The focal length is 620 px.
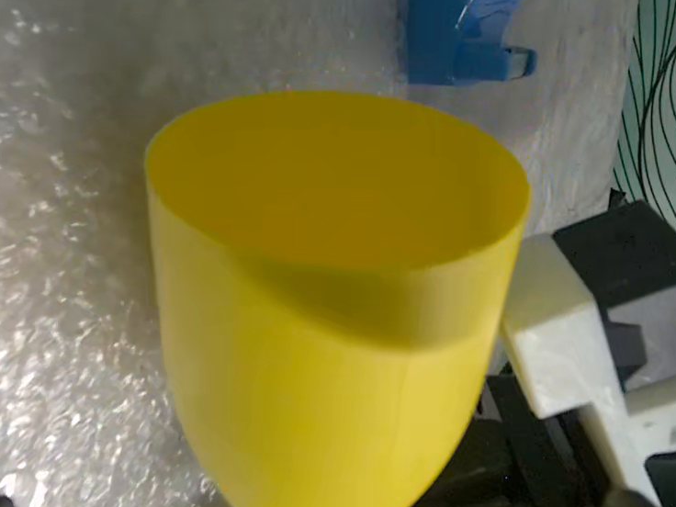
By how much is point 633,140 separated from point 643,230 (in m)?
0.57

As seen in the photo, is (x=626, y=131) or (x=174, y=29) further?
(x=626, y=131)

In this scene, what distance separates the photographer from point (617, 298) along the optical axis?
14.9cm

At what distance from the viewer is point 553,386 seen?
158mm

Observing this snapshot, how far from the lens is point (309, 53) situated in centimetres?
20.6

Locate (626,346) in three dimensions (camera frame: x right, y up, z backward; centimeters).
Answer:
(6.8, -1.9, -15.3)

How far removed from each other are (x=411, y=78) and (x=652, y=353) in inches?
5.71

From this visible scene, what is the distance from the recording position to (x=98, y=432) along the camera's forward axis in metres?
0.18

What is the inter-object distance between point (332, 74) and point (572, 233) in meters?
0.10

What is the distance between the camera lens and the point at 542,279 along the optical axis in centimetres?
15.9

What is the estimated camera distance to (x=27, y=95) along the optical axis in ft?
0.45

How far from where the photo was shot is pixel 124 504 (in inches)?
7.93

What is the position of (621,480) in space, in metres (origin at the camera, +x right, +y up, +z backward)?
(0.072, -0.053, -0.171)

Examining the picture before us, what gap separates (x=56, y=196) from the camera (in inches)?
5.90

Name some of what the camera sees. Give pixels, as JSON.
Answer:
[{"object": "bowl", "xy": [327, 306]}]

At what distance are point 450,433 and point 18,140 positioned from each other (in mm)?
114

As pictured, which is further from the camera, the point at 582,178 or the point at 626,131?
the point at 626,131

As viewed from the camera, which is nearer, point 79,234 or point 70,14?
point 70,14
